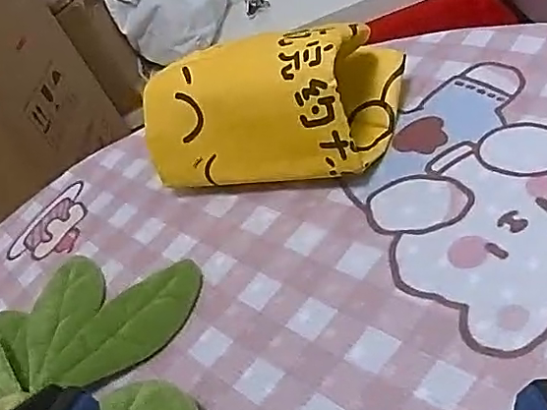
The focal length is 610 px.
Query: Suppose the gripper picks items starting from the bottom of the frame and working up. Which of the green plush leaf toy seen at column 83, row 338 or the yellow packet seen at column 301, row 103 does it pick first?
Result: the green plush leaf toy
Query: In a Cartesian frame with y pointing up over the image, would subtracting the y of the yellow packet seen at column 301, row 103 from the y of the green plush leaf toy give a negative or positive number?
Result: negative
Query: Would the green plush leaf toy sit on the left once the photo is rotated through 180 degrees?
Result: no
Query: When pixel columns are numbered from the left, which object has the smaller column index, the green plush leaf toy or the yellow packet seen at column 301, row 103?
Result: the green plush leaf toy
